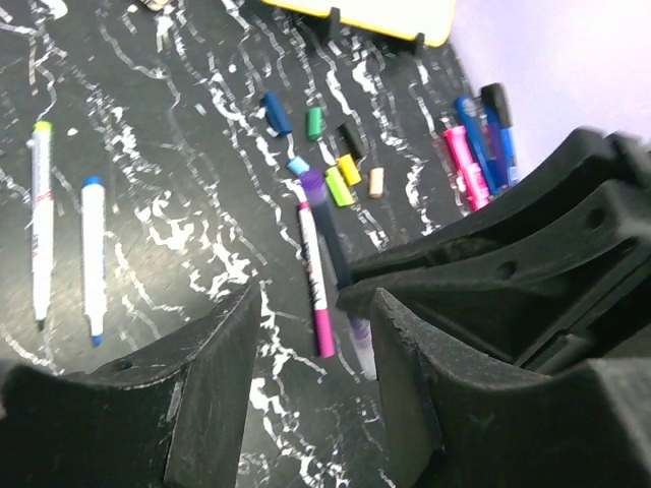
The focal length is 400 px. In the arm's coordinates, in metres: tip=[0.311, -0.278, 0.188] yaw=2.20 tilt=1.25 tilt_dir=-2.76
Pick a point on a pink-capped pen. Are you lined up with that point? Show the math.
Pink-capped pen: at (312, 251)
Where the gripper would land if lowered vertically: (173, 331)
Offset right in the picture ~ 0.113 m
Offset up in the picture ~ 0.077 m
Picture right, in the arm's axes = (cos(yaw), sin(yaw)) = (cos(2.20), sin(2.20)) = (-0.589, 0.808)
Picture up, in the arm's axes = (-sin(yaw), cos(yaw)) = (-0.808, -0.589)
Move = offset right * picture right + offset up * picture up = 0.113 * (-0.589, 0.808) + 0.077 * (-0.808, -0.589) = (-0.129, 0.046) m
New position = tip + move = (0.311, -0.278) + (-0.129, 0.046) = (0.182, -0.232) m
Distance to move = sqrt((-0.129)**2 + 0.046**2) = 0.137 m
Lined up (within 0.02 m)? 0.137 >= 0.02, so no
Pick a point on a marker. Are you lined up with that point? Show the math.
Marker: at (94, 203)
Where the gripper would land if lowered vertically: (173, 331)
Offset right in the picture ~ -0.064 m
Offset up in the picture ~ 0.081 m
Picture right, in the arm's axes = (cos(yaw), sin(yaw)) = (cos(2.20), sin(2.20)) = (-0.589, 0.808)
Picture up, in the arm's axes = (-sin(yaw), cos(yaw)) = (-0.808, -0.589)
Move = offset right * picture right + offset up * picture up = -0.064 * (-0.589, 0.808) + 0.081 * (-0.808, -0.589) = (-0.028, -0.099) m
New position = tip + move = (0.311, -0.278) + (-0.028, -0.099) = (0.283, -0.377) m
Distance to move = sqrt((-0.028)**2 + (-0.099)**2) = 0.103 m
Lined up (within 0.02 m)? 0.103 >= 0.02, so no
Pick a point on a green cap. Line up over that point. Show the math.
Green cap: at (342, 195)
Where the gripper would land if lowered vertically: (173, 331)
Offset right in the picture ~ 0.147 m
Offset up in the picture ~ 0.141 m
Picture right, in the arm's axes = (cos(yaw), sin(yaw)) = (cos(2.20), sin(2.20)) = (-0.589, 0.808)
Picture up, in the arm's axes = (-sin(yaw), cos(yaw)) = (-0.808, -0.589)
Move = offset right * picture right + offset up * picture up = 0.147 * (-0.589, 0.808) + 0.141 * (-0.808, -0.589) = (-0.201, 0.036) m
New position = tip + move = (0.311, -0.278) + (-0.201, 0.036) = (0.110, -0.242) m
Distance to move = sqrt((-0.201)**2 + 0.036**2) = 0.204 m
Lined up already (within 0.02 m)? 0.204 >= 0.02, so no
